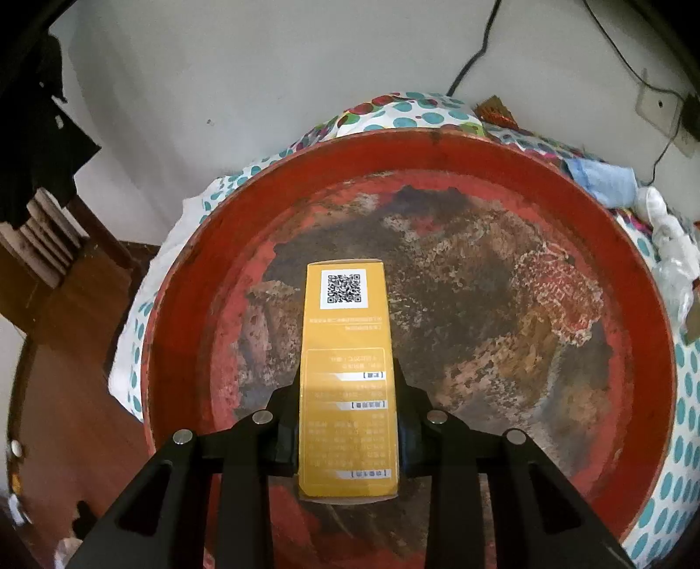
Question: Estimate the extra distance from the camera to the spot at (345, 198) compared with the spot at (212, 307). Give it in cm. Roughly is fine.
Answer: Roughly 4 centimetres

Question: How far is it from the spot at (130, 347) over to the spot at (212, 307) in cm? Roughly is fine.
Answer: Roughly 29 centimetres

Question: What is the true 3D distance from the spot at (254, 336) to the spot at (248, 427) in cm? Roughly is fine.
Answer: Roughly 8 centimetres

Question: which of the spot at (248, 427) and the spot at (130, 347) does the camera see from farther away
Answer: The spot at (130, 347)

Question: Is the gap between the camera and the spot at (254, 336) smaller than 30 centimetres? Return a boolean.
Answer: True

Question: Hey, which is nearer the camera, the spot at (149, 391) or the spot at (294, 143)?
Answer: The spot at (149, 391)

